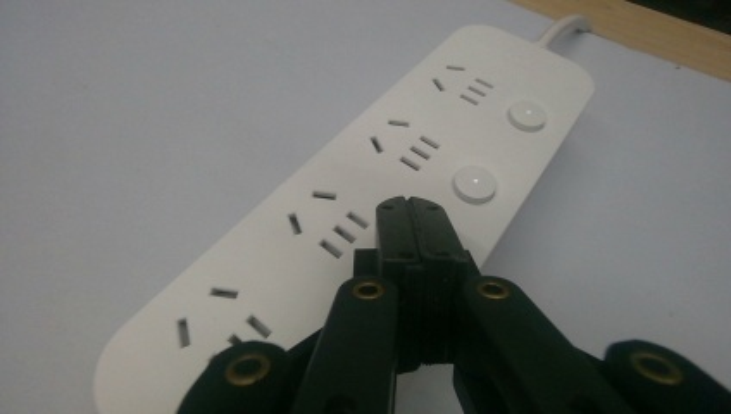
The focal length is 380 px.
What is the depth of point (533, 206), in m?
0.162
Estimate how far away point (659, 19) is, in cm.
28.0
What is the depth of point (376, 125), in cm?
14.1
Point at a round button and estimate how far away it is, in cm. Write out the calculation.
Location: (473, 181)
Edges: (454, 186), (495, 186)
Apparent size = 495 - 454 = 41 px
Real size ≈ 1.4 cm
Distance = focal length * real size / apparent size = 380 * 1.4 / 41 = 13.0 cm
